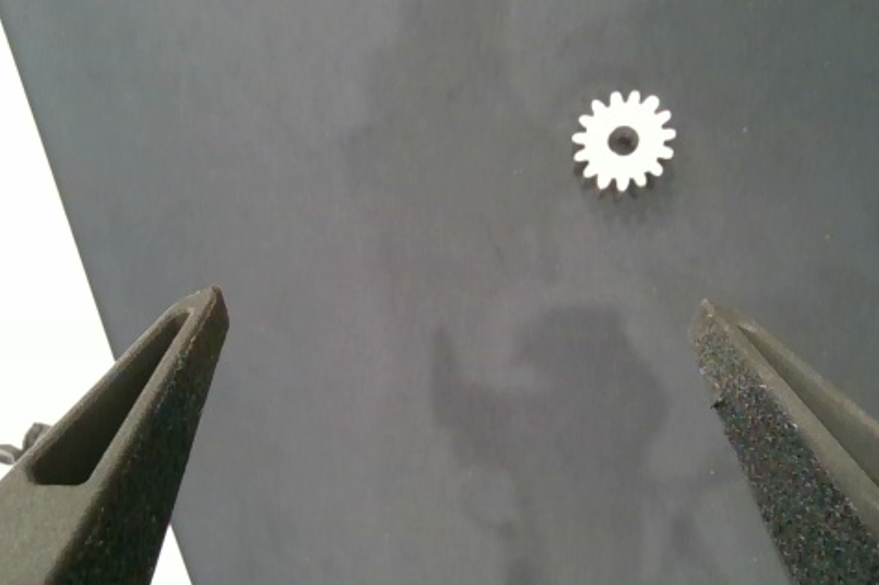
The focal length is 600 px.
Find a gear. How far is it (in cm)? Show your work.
Location: (624, 139)
Edge pixels: (582, 146), (674, 136)
Size in pixels = √((674 − 582)² + (146 − 136)²) = 93 px
Actual size ≈ 4.6 cm
Depth = focal length × actual size / size in pixels = 600 × 4.6 / 93 = 29.7 cm
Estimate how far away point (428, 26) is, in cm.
35.9
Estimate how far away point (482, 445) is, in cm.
37.1
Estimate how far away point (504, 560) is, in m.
0.373
